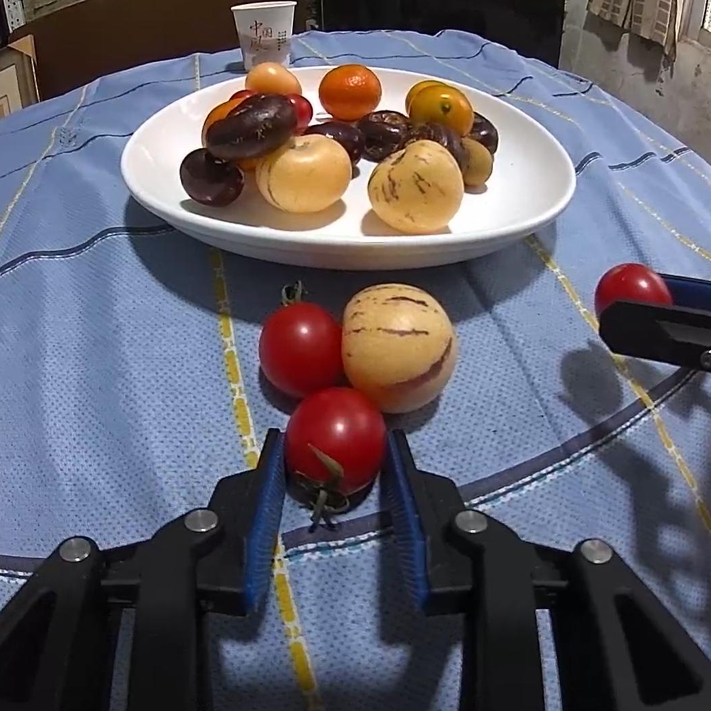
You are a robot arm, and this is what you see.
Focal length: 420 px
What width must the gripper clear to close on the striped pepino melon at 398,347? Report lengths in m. 0.035 metres
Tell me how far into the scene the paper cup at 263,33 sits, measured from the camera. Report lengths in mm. 358 millimetres
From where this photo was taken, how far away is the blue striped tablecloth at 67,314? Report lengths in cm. 16.4 centimetres
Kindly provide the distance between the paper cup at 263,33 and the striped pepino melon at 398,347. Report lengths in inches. 16.7 inches
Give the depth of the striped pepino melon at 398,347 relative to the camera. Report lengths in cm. 11.4 centimetres
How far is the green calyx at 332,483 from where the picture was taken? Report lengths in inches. 4.1 inches
